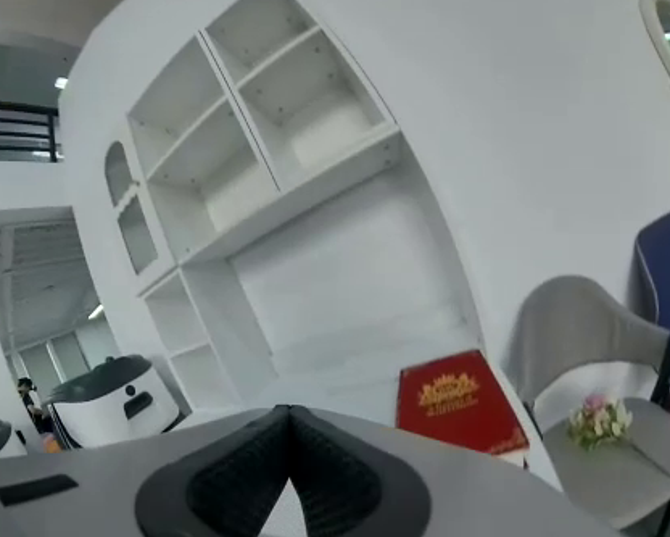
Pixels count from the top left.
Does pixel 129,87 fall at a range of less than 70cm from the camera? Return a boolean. false
